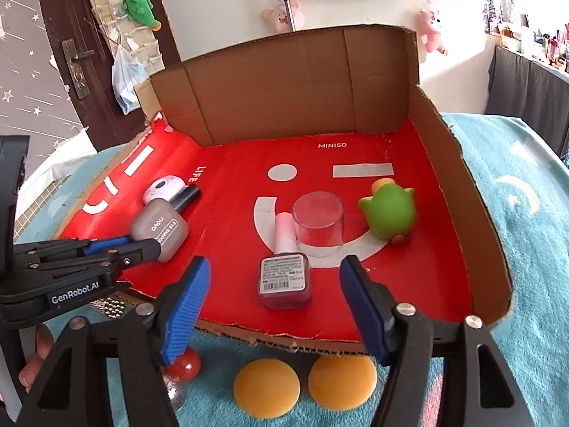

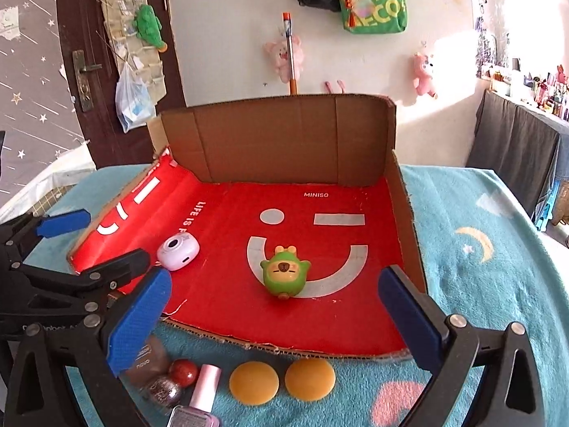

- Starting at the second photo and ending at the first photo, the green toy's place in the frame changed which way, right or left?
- Right
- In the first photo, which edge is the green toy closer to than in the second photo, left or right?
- Right
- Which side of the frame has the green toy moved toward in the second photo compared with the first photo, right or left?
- Left
